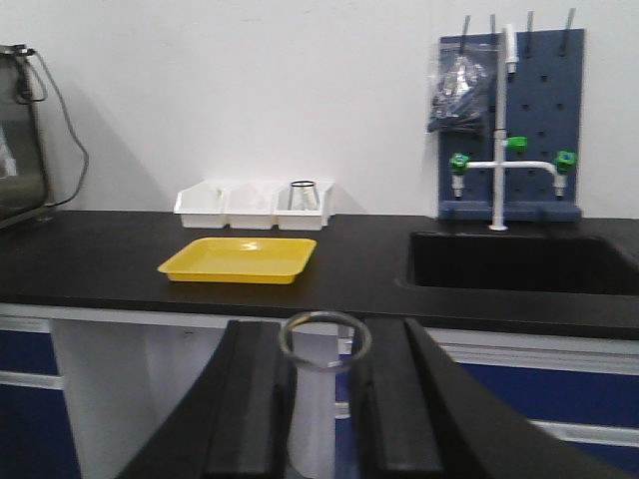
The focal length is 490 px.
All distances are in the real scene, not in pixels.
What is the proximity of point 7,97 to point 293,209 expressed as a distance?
0.968m

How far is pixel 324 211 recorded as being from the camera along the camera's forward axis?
1502 mm

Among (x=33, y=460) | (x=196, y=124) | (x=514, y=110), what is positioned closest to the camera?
(x=33, y=460)

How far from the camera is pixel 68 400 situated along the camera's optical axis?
1204 mm

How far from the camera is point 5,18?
1719mm

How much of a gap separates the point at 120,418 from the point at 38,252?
1.708ft

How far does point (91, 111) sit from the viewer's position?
1759 millimetres

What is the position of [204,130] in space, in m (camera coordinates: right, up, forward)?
(-0.398, 0.321, 1.703)

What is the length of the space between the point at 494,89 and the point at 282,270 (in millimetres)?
833

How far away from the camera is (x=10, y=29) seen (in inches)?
67.99

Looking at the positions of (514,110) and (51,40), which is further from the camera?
(51,40)

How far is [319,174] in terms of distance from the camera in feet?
5.477

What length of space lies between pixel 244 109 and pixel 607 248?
115.4 cm

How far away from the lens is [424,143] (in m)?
1.579

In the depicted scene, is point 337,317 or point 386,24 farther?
point 386,24

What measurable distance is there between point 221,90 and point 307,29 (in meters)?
0.348

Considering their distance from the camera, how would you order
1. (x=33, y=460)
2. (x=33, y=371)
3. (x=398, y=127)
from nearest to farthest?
(x=33, y=371) < (x=33, y=460) < (x=398, y=127)

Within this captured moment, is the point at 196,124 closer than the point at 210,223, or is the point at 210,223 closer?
the point at 210,223

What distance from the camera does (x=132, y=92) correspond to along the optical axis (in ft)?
5.617

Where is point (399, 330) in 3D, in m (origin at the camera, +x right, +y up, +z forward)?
(0.018, -0.024, 0.112)

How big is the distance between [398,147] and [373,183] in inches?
5.64

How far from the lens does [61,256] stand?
1.345 meters

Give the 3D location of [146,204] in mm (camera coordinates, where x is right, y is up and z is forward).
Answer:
(-638, 71, 1819)
